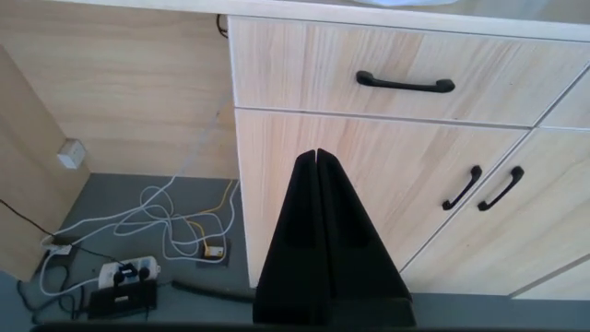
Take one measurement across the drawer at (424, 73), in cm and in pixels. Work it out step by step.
Physical size ≈ 39.9 cm
Edges: (232, 61), (570, 83)
Apparent size = sqrt((570 - 232)^2 + (83 - 61)^2) = 339 px
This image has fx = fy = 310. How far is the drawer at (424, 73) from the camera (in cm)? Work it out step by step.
Depth = focal length * physical size / apparent size = 310 * 39.9 / 339 = 36.5 cm
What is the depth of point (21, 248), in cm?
95.3
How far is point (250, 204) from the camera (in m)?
0.581
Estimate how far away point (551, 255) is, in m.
0.802
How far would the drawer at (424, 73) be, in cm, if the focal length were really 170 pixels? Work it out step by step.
Depth = focal length * physical size / apparent size = 170 * 39.9 / 339 = 20.0 cm
